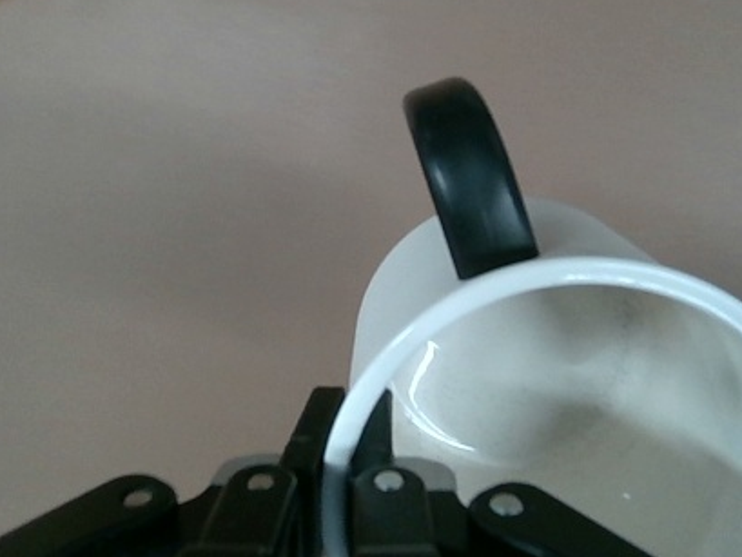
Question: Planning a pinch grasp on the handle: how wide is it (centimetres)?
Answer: Something like 1.6 cm.

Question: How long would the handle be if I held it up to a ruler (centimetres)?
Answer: Estimated 3.8 cm.

